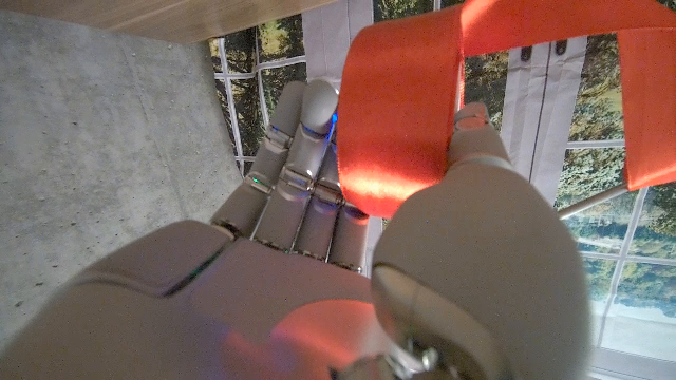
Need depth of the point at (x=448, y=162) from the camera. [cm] 8.1 centimetres.
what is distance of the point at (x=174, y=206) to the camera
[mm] 586 millimetres.
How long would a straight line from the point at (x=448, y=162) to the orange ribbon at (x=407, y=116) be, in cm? 2.1 centimetres.
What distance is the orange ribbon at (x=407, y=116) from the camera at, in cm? 8.4 centimetres.
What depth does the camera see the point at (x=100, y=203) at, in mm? 454 millimetres.
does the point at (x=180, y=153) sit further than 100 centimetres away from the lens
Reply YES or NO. NO.
